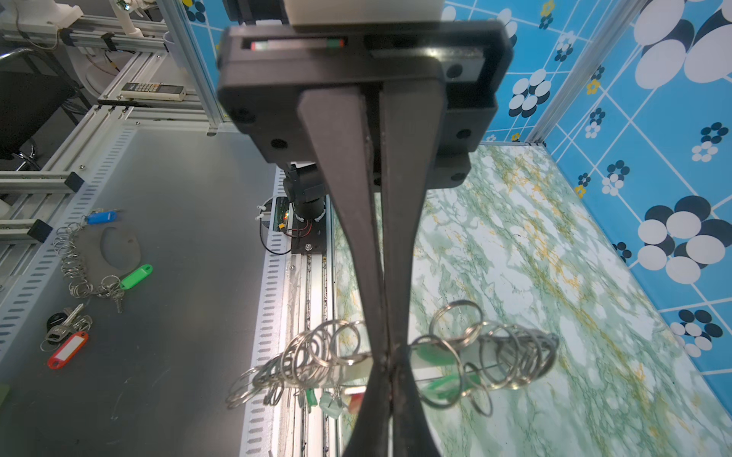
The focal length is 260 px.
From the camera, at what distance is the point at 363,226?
7.9 cm

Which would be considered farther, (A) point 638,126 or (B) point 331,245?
(A) point 638,126

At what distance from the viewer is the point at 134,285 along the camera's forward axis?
0.438m

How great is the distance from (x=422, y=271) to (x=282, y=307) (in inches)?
11.05

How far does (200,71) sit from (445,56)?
0.741 m

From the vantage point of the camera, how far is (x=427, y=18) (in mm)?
88

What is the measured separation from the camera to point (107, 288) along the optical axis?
0.428 metres

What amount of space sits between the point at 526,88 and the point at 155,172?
100.4 centimetres

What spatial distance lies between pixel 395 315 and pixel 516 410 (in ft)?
1.601

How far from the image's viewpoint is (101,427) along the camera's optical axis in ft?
1.121

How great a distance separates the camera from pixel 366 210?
79 mm

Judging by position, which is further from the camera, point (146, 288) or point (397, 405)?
point (146, 288)

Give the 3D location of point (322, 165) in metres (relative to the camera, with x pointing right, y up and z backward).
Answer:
(-0.020, 0.016, -0.079)

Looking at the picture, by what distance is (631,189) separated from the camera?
2.159 ft

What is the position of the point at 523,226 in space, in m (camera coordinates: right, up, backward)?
(0.348, -0.012, -0.659)

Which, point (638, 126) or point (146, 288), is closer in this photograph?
point (146, 288)

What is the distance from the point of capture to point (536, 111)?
0.849 meters

